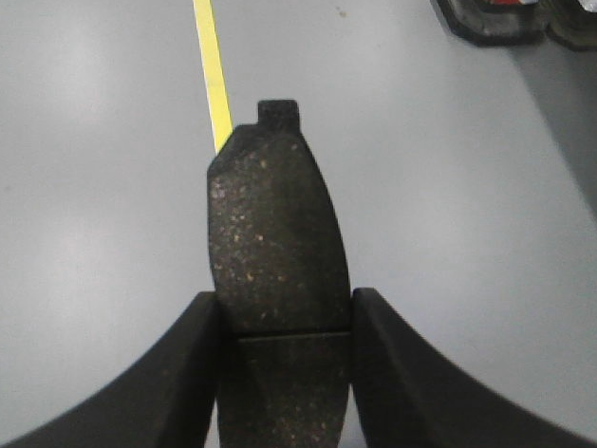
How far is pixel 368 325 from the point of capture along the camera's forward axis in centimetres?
10.0

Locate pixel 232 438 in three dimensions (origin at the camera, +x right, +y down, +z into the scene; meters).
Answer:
(-0.016, 0.052, 0.118)

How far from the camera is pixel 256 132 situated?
0.368 ft

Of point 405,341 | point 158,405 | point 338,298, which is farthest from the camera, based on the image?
point 338,298

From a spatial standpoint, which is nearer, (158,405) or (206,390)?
(158,405)

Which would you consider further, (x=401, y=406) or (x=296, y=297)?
(x=296, y=297)

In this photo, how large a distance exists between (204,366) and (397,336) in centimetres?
3.8

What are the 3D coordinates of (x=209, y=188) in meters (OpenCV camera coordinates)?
(-0.021, -0.008, 0.110)

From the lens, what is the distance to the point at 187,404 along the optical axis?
0.257ft

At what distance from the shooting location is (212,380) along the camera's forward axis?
10.3 cm

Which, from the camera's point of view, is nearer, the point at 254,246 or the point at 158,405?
the point at 158,405

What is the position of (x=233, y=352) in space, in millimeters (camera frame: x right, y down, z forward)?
(-15, 30, 111)

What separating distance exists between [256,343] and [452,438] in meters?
0.058

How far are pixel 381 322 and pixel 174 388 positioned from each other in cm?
4.3

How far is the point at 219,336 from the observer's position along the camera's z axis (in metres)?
0.108

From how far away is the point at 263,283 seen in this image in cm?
11.0

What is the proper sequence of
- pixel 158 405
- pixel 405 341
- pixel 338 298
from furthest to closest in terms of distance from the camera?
pixel 338 298 → pixel 405 341 → pixel 158 405

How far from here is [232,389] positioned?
11.4 centimetres

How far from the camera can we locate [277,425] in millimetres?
117

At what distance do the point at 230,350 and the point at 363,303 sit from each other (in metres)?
0.033

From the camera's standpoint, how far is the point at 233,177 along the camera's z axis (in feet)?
0.361
